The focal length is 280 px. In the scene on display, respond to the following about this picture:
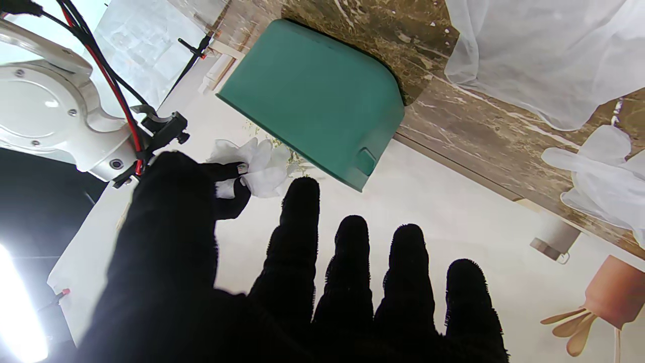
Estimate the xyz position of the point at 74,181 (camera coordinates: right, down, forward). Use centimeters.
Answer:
(-256.4, -4.4, 276.5)

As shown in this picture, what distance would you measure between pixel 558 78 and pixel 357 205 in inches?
20.28

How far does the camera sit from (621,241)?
40.4 centimetres

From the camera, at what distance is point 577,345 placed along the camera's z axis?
44.9cm

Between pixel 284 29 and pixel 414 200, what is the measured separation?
0.44 meters

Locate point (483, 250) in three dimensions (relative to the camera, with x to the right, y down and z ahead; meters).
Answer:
(0.313, 0.128, 0.546)

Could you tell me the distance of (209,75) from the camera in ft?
3.42

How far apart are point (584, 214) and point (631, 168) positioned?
212mm

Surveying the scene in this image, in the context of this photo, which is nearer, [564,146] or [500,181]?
[564,146]

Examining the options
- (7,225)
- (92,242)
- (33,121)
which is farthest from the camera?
(7,225)

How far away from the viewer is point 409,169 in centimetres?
65.3

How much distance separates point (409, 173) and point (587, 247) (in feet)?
1.13

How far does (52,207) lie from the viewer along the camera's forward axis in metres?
2.60

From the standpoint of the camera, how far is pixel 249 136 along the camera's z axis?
861 mm

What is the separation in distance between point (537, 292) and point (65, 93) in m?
0.73

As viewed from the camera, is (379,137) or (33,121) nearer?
(33,121)

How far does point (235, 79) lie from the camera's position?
0.39m

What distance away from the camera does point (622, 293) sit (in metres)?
0.44

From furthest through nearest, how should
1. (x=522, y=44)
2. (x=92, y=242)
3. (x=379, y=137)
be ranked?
(x=92, y=242), (x=379, y=137), (x=522, y=44)

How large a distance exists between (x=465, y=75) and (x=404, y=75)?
95 mm

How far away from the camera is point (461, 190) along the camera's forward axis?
0.59 meters

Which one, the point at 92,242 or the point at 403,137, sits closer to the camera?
the point at 403,137

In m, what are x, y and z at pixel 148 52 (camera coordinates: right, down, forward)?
(-1.227, -0.924, 1.885)
